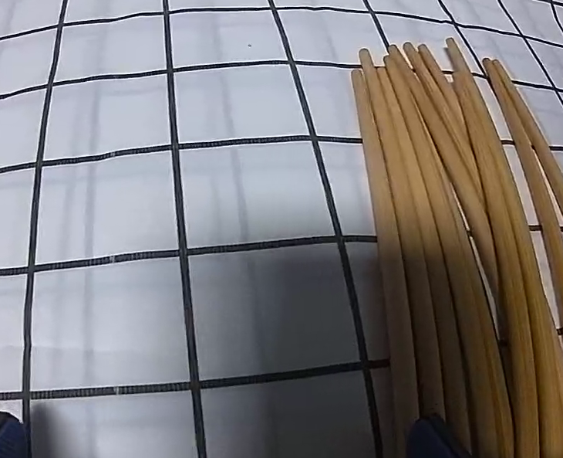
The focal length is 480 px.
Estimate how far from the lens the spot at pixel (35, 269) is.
12.8 cm
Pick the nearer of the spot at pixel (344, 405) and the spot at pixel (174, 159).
the spot at pixel (344, 405)
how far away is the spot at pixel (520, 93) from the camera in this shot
20.2 cm
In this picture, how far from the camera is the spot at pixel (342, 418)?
12.0 cm
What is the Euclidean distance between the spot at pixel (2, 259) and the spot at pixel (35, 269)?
1.3 cm
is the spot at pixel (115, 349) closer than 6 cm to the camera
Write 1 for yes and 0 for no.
0
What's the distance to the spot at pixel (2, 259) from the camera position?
12.8 cm
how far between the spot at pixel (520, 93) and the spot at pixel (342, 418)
17.5 cm
